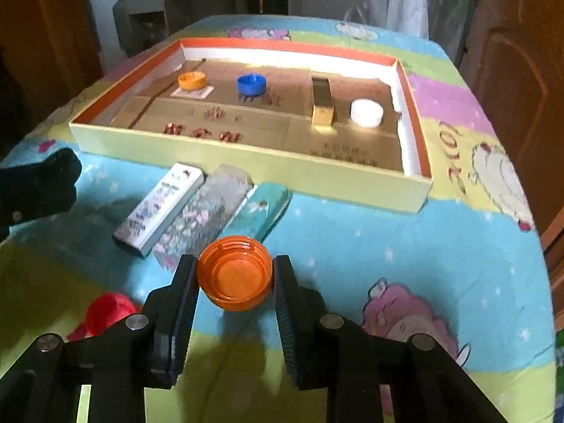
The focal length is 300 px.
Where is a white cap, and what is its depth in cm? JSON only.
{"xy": [367, 113], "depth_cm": 25.3}
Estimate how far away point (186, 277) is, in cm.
9.9
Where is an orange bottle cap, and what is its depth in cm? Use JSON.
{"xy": [236, 266], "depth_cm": 12.3}
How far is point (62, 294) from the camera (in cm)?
16.0
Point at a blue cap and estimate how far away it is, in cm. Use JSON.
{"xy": [249, 84], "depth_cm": 29.9}
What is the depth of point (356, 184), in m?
0.185
